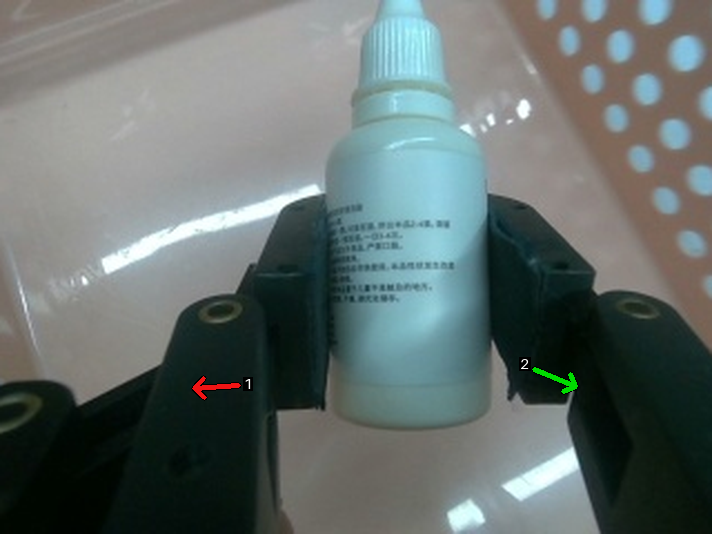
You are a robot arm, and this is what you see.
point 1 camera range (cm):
6.2
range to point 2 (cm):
8.0
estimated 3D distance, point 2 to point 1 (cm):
6.0
